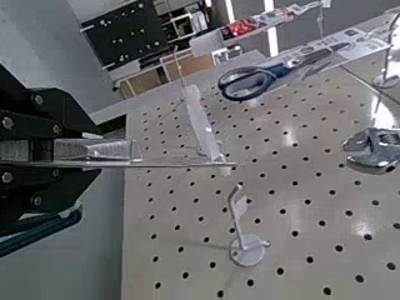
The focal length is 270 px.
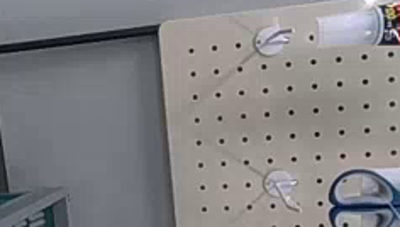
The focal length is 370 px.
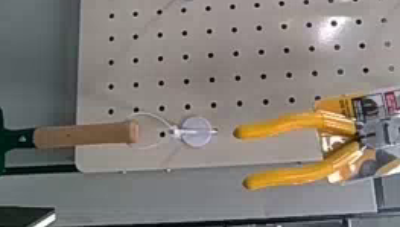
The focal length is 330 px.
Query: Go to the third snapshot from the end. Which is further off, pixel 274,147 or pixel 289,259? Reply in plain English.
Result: Of the pair pixel 274,147 and pixel 289,259, the one farther out is pixel 274,147.
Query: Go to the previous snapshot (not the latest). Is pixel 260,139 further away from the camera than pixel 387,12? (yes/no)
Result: Yes
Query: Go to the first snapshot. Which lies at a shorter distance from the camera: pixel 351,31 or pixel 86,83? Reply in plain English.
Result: Of pixel 351,31 and pixel 86,83, the shallower in depth is pixel 351,31.
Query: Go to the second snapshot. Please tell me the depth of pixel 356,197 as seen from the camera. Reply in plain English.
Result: Seen from the camera, pixel 356,197 lies at a depth of 14.7in.
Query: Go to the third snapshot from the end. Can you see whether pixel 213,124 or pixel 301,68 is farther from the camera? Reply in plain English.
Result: Of pixel 213,124 and pixel 301,68, the one with the larger depth is pixel 213,124.
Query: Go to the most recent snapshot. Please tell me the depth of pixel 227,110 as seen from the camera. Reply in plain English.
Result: Pixel 227,110 has a depth from the camera of 14.4in.
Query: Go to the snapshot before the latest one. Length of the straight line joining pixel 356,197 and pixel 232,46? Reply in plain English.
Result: The distance from pixel 356,197 to pixel 232,46 is 8.8in.
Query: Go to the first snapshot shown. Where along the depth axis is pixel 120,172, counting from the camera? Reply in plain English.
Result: The range from the camera to pixel 120,172 is 18.8in.
